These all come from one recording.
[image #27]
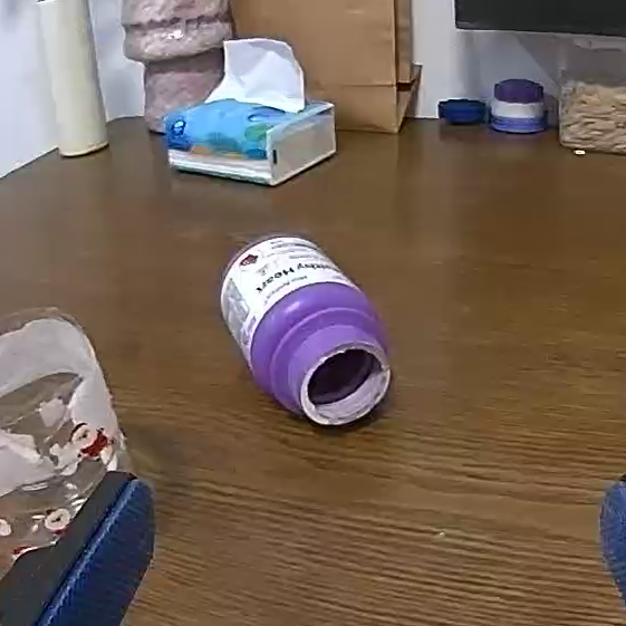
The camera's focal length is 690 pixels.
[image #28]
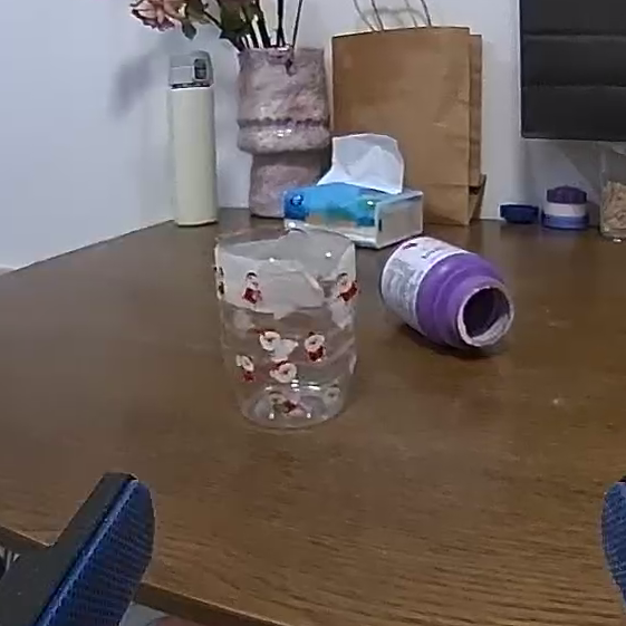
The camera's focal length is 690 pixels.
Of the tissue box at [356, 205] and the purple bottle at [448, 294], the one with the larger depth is the tissue box.
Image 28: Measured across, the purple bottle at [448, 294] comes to six centimetres.
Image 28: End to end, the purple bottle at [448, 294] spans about nine centimetres.
